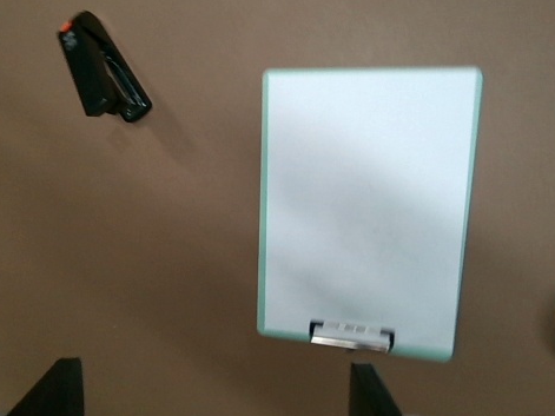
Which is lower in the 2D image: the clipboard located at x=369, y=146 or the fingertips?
the fingertips
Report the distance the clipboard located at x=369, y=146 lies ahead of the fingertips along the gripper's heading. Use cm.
33.2 cm
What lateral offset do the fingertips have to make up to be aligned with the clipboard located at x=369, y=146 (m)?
0.140 m right
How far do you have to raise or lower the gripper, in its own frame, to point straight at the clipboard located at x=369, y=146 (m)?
0.086 m up
